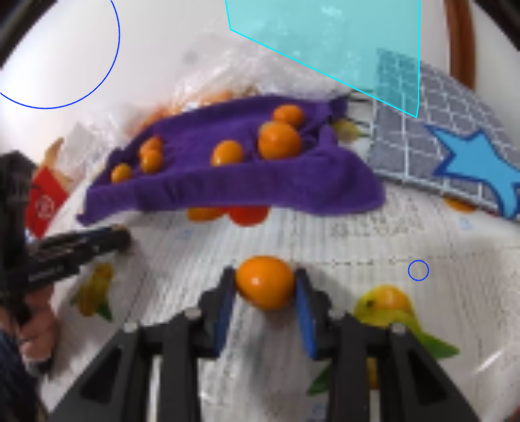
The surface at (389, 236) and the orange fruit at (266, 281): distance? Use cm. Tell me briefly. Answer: That's roughly 9.6 centimeters.
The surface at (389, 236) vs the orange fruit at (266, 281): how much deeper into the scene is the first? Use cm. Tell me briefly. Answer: About 3.0 centimeters further away.
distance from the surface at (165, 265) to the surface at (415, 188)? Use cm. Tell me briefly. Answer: I'd say 22.6 centimeters.
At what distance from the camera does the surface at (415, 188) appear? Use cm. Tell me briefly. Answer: Approximately 15.0 centimeters.
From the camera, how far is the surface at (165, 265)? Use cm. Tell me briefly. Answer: Looks like 15.9 centimeters.
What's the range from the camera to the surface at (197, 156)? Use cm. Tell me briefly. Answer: It's roughly 26.6 centimeters from the lens.
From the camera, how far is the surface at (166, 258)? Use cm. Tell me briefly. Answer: 16.4 centimeters or so.
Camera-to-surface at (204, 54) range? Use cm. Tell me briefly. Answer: The depth is 36.6 centimeters.
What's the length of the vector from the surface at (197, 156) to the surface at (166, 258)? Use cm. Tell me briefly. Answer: Around 15.2 centimeters, point to point.
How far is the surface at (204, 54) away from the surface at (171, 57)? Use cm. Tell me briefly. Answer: Just about 13.1 centimeters.
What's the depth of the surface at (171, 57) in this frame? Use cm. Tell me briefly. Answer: The camera is 41.1 centimeters from the surface at (171, 57).
